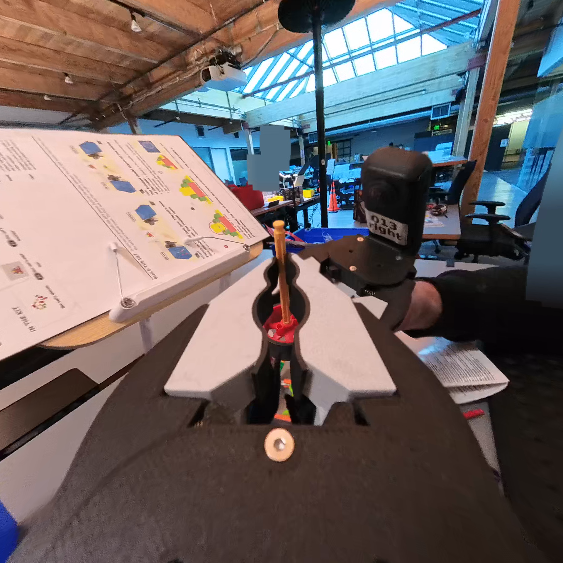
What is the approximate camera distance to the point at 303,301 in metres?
0.097

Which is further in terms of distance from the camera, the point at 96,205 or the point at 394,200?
the point at 96,205

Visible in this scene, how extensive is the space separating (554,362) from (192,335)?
448 millimetres

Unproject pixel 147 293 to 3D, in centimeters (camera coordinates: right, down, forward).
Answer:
(-14.6, 1.4, 25.6)

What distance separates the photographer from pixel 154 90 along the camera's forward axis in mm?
4870

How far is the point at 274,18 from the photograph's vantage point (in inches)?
135.79

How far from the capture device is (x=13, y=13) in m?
2.847

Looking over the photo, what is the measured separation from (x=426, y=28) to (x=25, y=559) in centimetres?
729.2

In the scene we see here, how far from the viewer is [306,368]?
0.069m

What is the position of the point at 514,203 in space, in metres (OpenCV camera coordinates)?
(3.757, -1.256, 3.809)

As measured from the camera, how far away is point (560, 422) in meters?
0.237

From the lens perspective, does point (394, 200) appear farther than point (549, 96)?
No

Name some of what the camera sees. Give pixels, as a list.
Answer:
- thin orange rod (283, 283)

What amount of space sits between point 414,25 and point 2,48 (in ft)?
22.651

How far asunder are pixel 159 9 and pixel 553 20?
693.8 cm

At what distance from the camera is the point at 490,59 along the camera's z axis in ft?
8.858

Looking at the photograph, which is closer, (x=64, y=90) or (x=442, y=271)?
(x=442, y=271)

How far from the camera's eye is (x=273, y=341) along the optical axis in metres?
0.163
